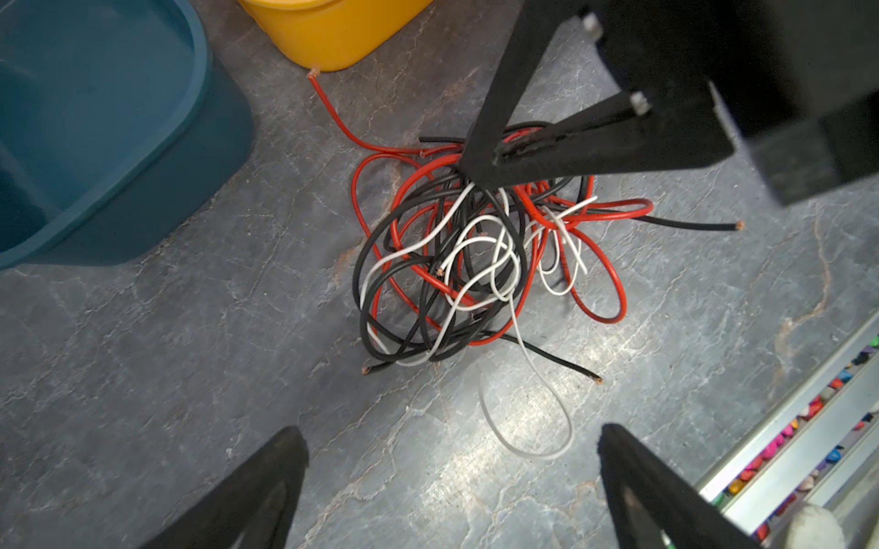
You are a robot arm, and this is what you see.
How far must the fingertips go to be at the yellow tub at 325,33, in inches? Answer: 8.3 in
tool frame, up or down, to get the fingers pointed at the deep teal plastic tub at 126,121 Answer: Up
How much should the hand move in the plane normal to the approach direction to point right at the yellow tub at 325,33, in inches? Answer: 2.7 in to the left and 4.8 in up
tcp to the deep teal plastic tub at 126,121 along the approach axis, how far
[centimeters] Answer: 17.1 cm
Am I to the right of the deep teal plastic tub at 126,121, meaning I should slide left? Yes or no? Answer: Yes
